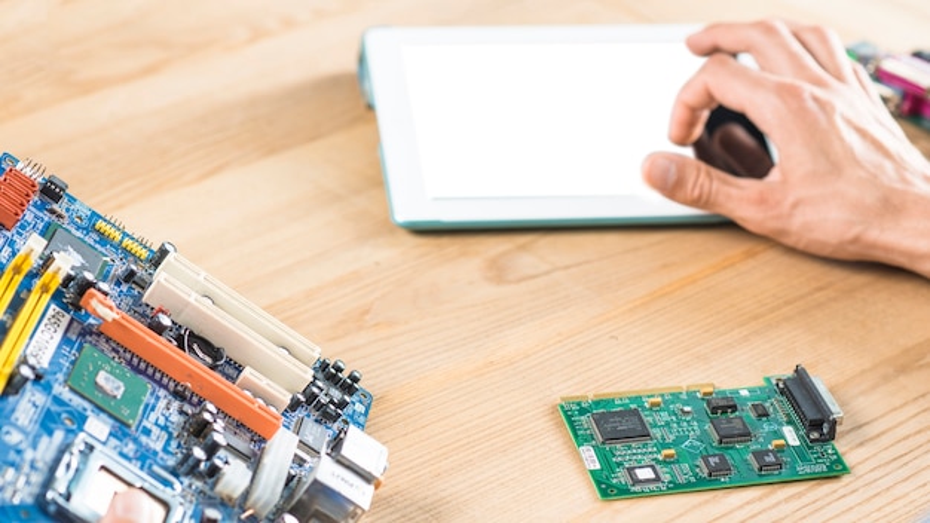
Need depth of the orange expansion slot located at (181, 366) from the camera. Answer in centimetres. That's 79.4 centimetres.
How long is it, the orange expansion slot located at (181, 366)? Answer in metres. It comes to about 0.092 metres.
